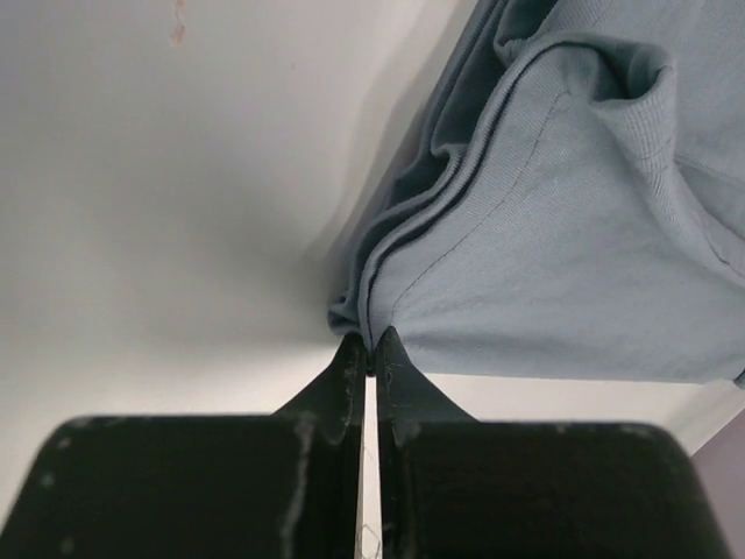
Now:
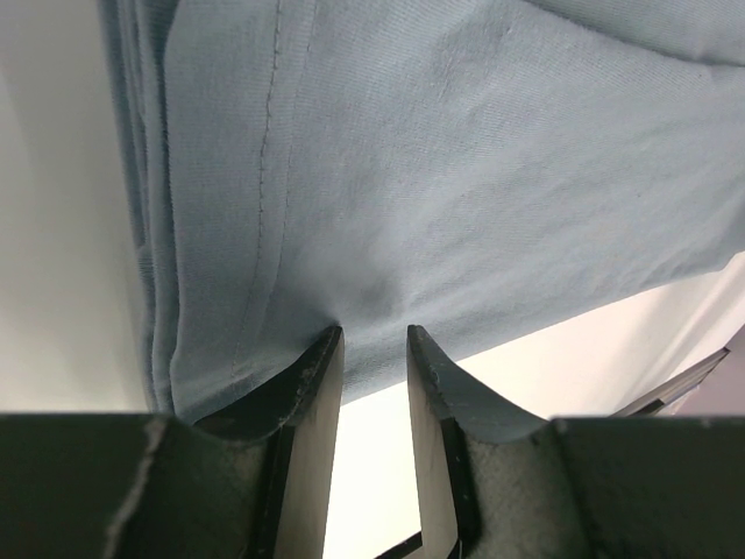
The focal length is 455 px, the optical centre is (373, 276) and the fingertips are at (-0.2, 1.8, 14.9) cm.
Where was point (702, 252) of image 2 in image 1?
[694, 362]
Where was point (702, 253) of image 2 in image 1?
[694, 363]
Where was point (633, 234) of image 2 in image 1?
[665, 319]
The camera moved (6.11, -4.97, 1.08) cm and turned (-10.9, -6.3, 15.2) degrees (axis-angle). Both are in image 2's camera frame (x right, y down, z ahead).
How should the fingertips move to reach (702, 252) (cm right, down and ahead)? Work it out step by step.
In image 1: (694, 362)
Lens distortion: small
Without the rotation = (694, 362) rotated by (10.9, 6.3, -15.2) degrees = (776, 177)
Shift in y = 177 - 252 = -75 px
Pixels from centre = 177 - 276 = -99 px
Depth = (focal length · move down - pixels from centre · move ahead) / shift = (455 · (-4.97) - (-99) · 1.08) / (-75) = (-2261.35 - (-106.92)) / (-75) = -2154.43 / (-75) = 28.7 cm
Right of the camera ≈ 21.1 cm
Down from the camera ≈ -1.5 cm
Offset = (right, down, depth) - fingertips = (21.1, -1.5, 28.7) - (-0.2, 1.8, 14.9) = (21.3, -3.3, 13.8) cm
Would the fingertips close on that exact spot? no
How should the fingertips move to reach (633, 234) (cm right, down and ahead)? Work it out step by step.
In image 1: (665, 319)
Lens distortion: small
Without the rotation = (665, 319) rotated by (10.9, 6.3, -15.2) degrees = (736, 140)
Shift in x = 736 - 633 = 103 px
Pixels from centre = 736 - 373 = 363 px
Depth = (focal length · move right - pixels from centre · move ahead) / shift = (455 · 6.11 - 363 · 1.08) / 103 = (2780.05 - 392.04) / 103 = 2388.01 / 103 = 23.2 cm
Right of the camera = (x - centre x) · depth / focal length = (633 - 373) · 23.2 / 455 = 13.3 cm
Down from the camera = (y - centre y) · depth / focal length = (234 - 276) · 23.2 / 455 = -2.1 cm
Offset = (right, down, depth) - fingertips = (13.3, -2.1, 23.2) - (-0.2, 1.8, 14.9) = (13.5, -3.9, 8.3) cm
Would the fingertips close on that exact spot? no
